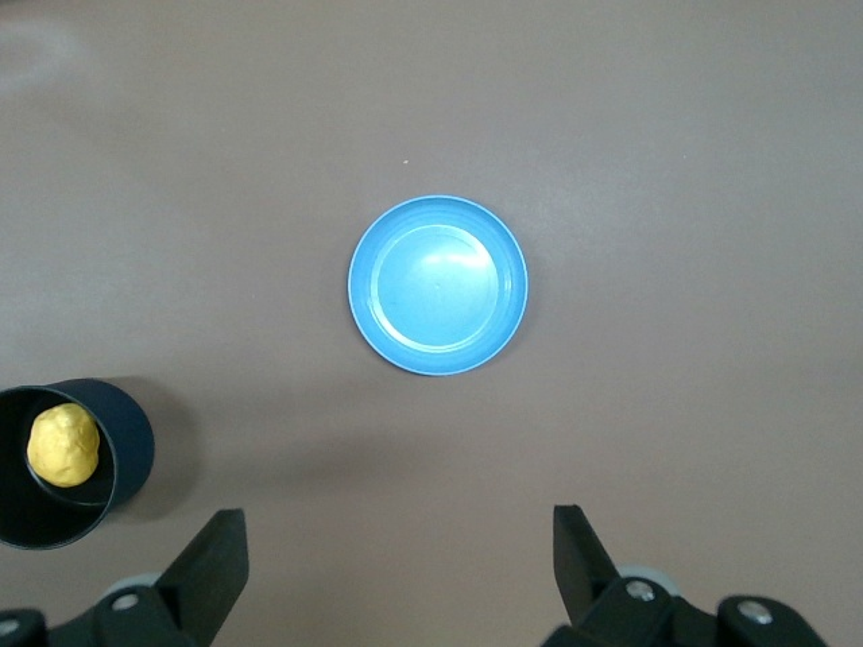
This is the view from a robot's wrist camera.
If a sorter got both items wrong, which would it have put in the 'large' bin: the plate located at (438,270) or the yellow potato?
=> The yellow potato.
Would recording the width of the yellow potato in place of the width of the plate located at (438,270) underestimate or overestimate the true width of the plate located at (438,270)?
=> Underestimate.
